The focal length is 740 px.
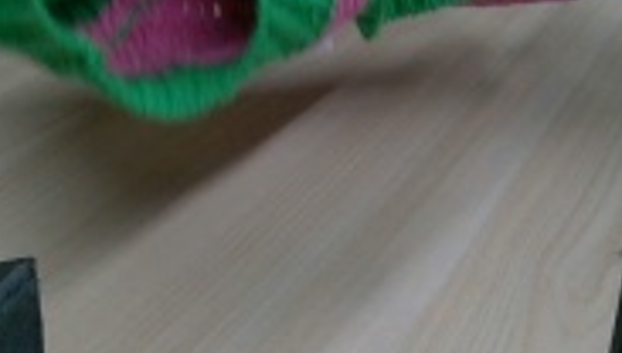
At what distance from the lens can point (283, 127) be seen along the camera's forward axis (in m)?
0.250

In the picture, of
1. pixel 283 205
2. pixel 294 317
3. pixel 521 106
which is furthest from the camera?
pixel 521 106

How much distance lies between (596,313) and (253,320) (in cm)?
10.3

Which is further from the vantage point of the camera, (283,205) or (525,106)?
(525,106)

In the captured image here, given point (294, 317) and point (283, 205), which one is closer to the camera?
point (294, 317)

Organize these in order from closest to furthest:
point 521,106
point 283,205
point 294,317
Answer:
1. point 294,317
2. point 283,205
3. point 521,106

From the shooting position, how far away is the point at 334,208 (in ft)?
0.741

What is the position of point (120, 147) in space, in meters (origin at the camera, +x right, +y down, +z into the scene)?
(-0.059, -0.009, 0.225)

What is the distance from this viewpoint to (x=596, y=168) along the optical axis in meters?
0.273

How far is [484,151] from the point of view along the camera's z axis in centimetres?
26.5

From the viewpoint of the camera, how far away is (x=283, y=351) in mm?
183

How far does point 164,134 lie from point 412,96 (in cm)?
9.7

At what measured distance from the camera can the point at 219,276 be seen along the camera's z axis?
196 mm

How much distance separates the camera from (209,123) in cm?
24.2

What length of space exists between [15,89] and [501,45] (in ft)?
0.646

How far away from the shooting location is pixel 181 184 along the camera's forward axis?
219 millimetres

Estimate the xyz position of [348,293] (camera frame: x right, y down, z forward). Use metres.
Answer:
(0.010, 0.033, 0.203)

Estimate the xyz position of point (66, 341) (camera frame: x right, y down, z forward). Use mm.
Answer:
(-59, 40, 171)

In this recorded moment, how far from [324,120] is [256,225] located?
59mm

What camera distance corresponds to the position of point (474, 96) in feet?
0.948

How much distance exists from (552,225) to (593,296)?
2.9cm

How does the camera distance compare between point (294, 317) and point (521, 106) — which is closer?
point (294, 317)
